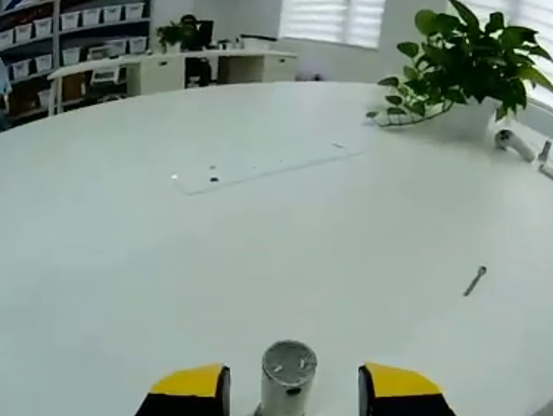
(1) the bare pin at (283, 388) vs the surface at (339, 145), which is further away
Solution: surface at (339, 145)
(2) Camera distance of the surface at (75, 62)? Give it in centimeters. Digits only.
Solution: 353.6
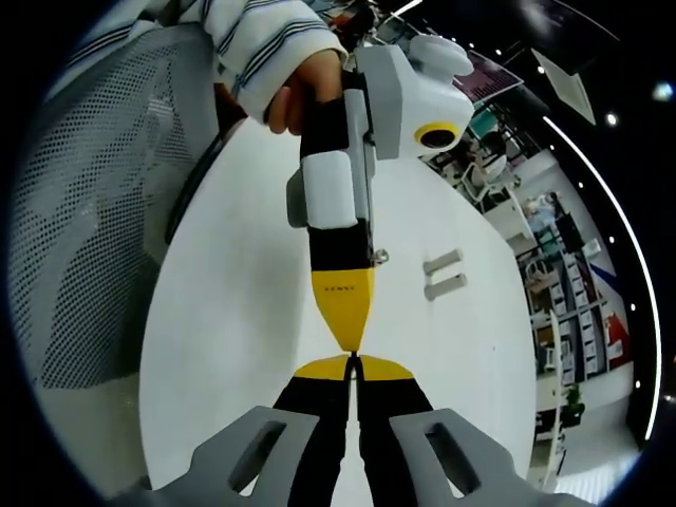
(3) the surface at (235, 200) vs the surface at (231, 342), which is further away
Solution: surface at (235, 200)
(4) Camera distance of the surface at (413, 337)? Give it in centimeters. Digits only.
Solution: 27.2
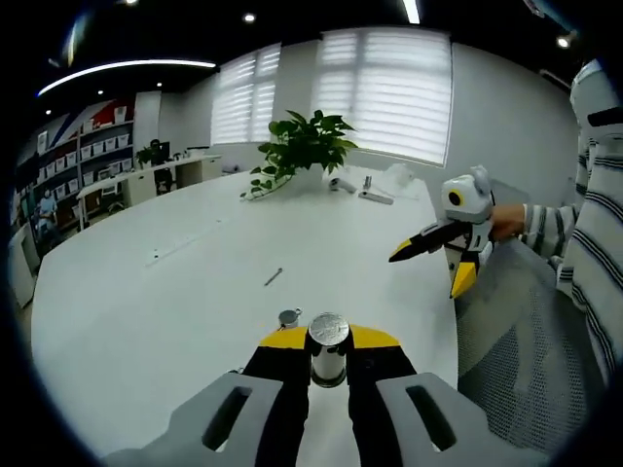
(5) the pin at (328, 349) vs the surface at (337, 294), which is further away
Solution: surface at (337, 294)
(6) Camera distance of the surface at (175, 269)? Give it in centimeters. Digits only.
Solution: 32.3
